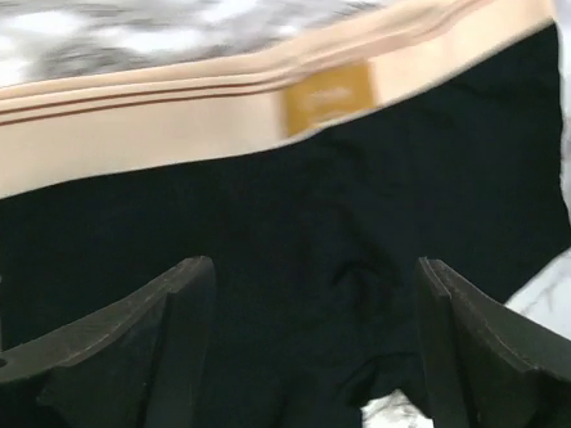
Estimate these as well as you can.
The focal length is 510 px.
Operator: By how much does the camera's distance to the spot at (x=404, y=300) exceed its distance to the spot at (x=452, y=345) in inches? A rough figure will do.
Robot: 7 inches
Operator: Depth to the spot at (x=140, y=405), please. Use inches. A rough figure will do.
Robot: 4 inches
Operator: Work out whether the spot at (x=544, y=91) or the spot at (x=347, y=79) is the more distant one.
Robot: the spot at (x=544, y=91)
